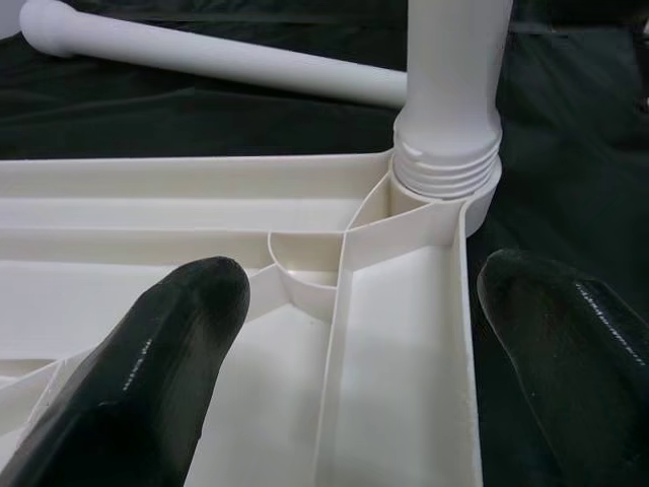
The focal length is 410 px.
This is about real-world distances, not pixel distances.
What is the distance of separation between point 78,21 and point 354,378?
388 mm

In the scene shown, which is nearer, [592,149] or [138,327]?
[138,327]

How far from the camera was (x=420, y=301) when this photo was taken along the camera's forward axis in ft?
0.587

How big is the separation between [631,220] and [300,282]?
16.2 centimetres

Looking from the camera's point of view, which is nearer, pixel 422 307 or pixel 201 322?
pixel 201 322

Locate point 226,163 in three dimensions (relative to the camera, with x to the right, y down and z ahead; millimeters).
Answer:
(-56, -44, 226)

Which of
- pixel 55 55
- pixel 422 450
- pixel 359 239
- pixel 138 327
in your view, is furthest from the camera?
pixel 55 55

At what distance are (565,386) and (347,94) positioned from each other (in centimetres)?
25.5

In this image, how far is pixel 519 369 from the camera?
85 millimetres

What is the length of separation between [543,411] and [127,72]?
1.310 ft

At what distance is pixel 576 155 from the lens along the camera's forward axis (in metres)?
0.233

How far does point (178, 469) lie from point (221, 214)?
0.181m

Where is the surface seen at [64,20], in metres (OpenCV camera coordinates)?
(-0.235, -0.197, 0.363)

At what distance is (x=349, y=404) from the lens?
0.154 metres

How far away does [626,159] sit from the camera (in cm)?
22.7

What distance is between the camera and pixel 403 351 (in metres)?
0.165

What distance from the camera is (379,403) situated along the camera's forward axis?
15.3 centimetres

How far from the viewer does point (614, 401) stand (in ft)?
0.199

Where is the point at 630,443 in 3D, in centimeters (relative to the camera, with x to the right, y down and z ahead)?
(4.2, 2.8, 5.8)

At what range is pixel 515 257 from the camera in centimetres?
9.1

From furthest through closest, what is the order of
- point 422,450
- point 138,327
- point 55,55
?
point 55,55
point 422,450
point 138,327

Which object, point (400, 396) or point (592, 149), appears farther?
point (592, 149)

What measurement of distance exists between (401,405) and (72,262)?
191mm
